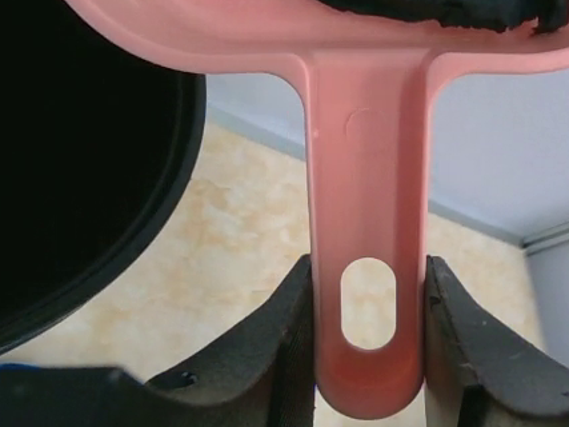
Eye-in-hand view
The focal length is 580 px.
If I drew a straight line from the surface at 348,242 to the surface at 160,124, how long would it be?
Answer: Just about 5.4 inches.
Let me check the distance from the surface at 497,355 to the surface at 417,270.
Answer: Straight line: 1.7 inches.
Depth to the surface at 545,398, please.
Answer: It's about 2.6 inches away.
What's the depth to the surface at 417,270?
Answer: I'd say 5.0 inches.
